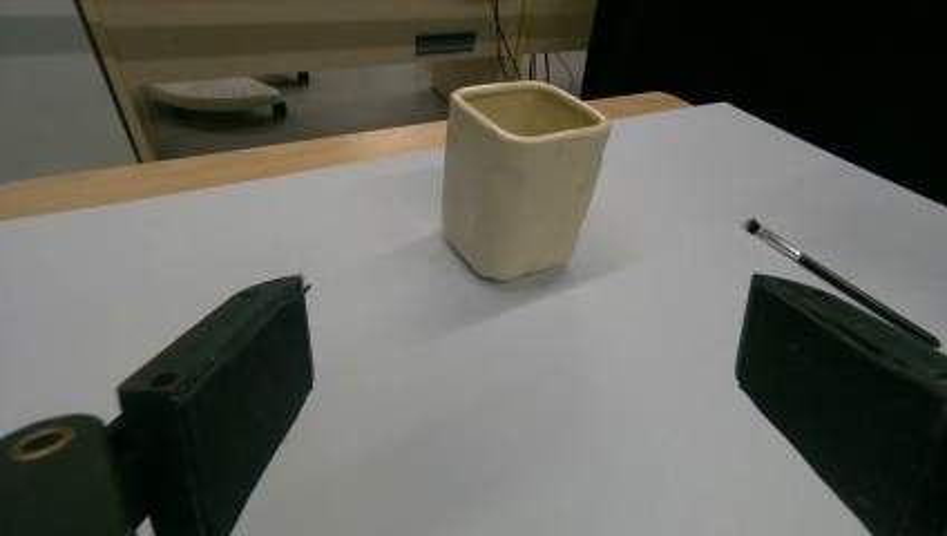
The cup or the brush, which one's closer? cup
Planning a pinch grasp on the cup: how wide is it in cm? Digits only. 10
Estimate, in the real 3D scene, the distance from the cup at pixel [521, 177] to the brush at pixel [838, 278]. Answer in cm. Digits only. 28
